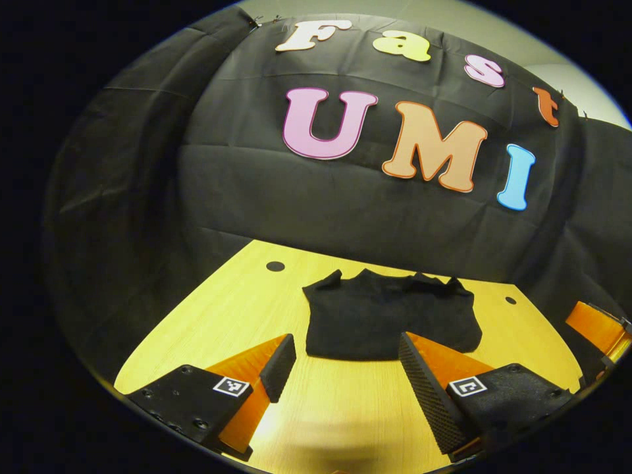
- the garment at (389, 319) depth: 36.0 cm
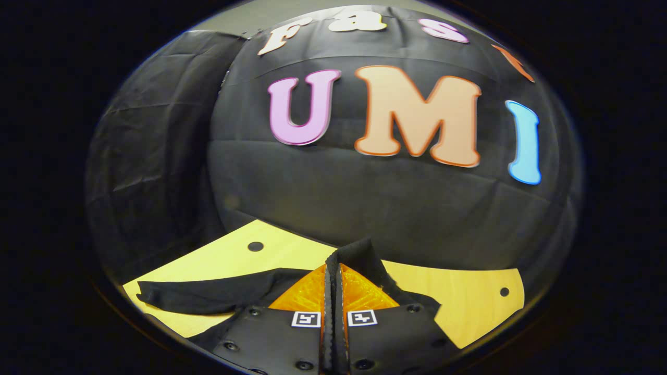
- the spot at (340, 279) depth: 11.1 cm
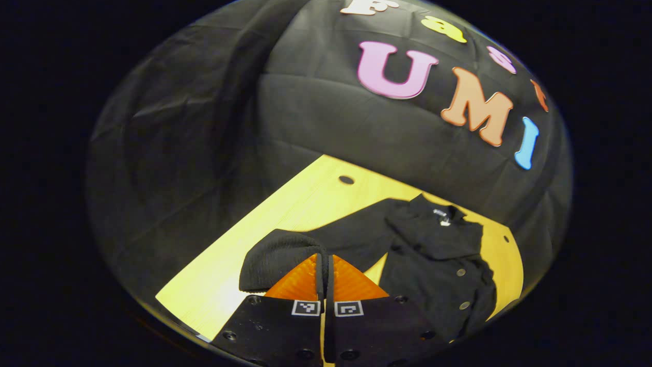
- the spot at (437, 127) depth: 47.1 cm
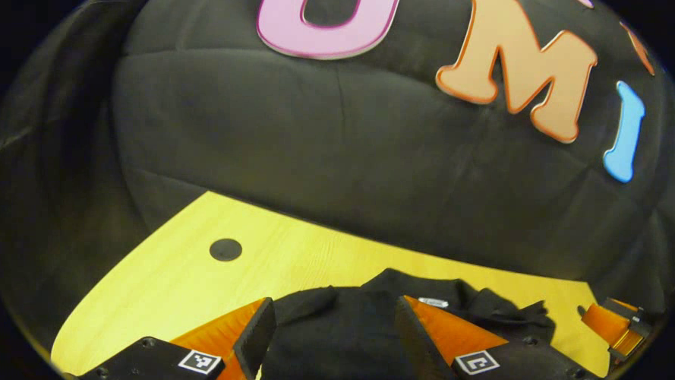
- the yellow table at (172, 282) depth: 23.4 cm
